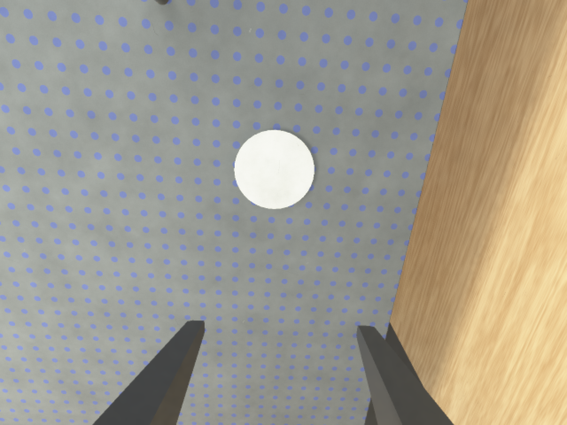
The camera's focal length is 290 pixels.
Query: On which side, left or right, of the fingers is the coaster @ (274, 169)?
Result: Left
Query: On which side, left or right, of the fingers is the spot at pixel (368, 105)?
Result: Right
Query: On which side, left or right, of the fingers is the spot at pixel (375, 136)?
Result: Right
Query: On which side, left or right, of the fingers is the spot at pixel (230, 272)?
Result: Left
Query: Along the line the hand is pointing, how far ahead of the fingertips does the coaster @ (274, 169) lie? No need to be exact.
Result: 27 centimetres
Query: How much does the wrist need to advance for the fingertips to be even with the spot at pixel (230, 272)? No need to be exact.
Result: 28 centimetres
